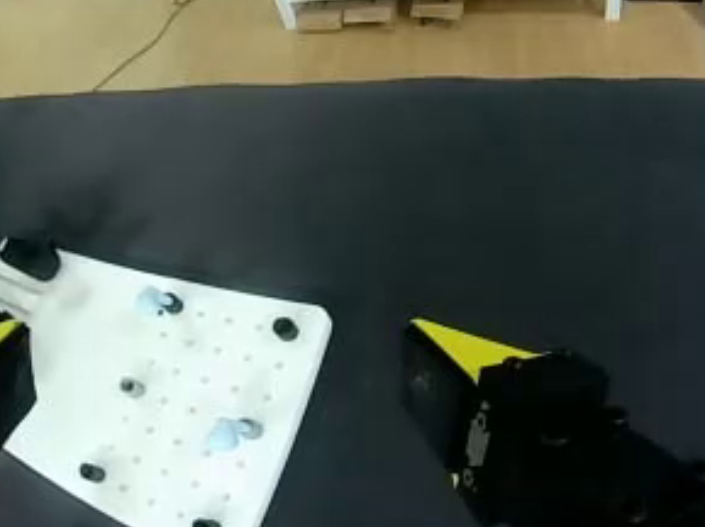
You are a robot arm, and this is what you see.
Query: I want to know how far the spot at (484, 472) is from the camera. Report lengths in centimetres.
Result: Looks like 8.4 centimetres.
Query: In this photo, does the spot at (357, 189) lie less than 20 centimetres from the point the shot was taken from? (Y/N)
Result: N
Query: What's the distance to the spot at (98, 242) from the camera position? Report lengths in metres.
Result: 0.367 metres or so.
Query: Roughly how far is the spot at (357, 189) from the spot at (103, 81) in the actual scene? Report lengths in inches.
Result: roughly 74.9 inches
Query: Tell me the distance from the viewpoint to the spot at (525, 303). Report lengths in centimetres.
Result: The camera is 27.8 centimetres from the spot at (525, 303).
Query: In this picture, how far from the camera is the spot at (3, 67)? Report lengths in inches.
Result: 84.2 inches.
